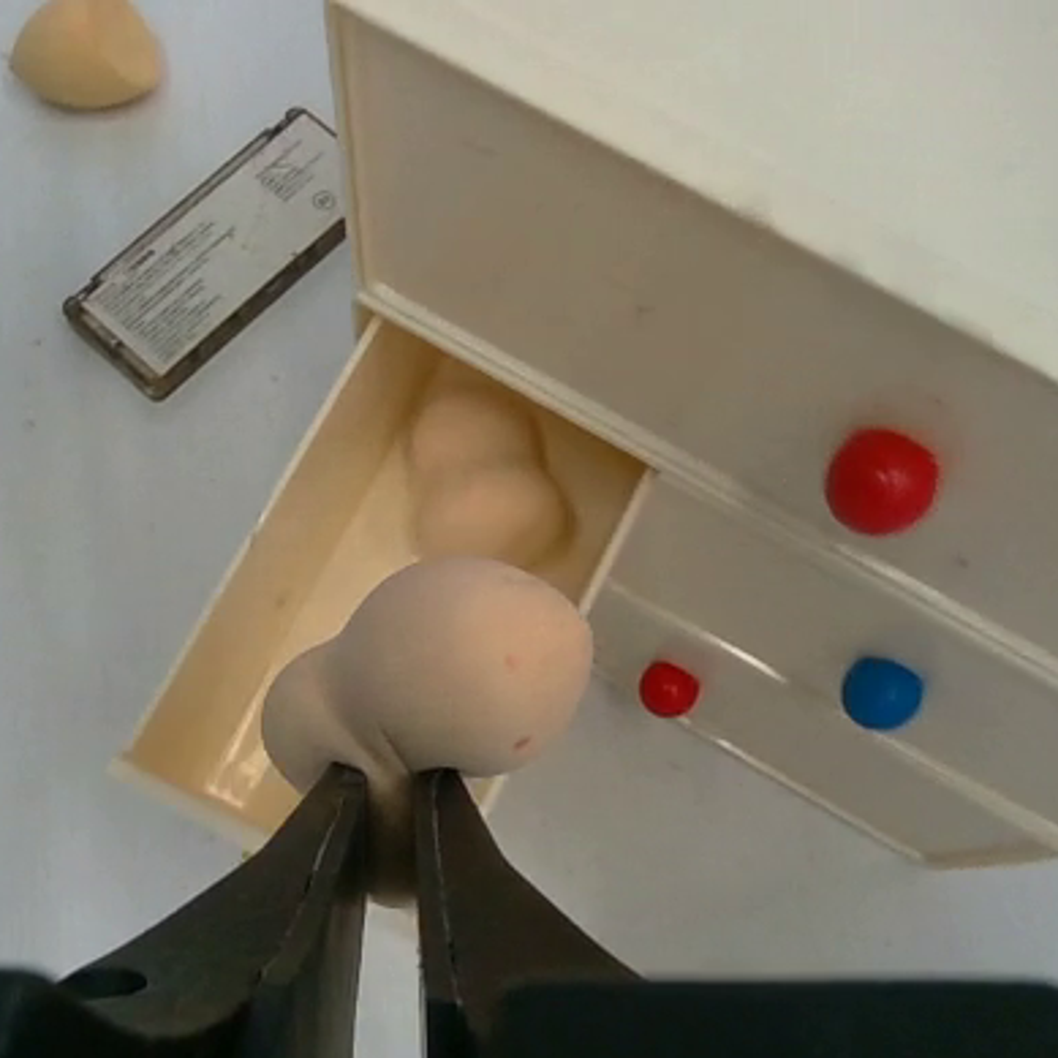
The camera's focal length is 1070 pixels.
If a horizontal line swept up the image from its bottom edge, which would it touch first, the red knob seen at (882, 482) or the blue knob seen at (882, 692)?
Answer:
the blue knob
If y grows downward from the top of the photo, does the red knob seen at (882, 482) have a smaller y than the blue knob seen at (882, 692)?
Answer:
yes
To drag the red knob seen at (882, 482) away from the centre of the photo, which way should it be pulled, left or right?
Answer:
right
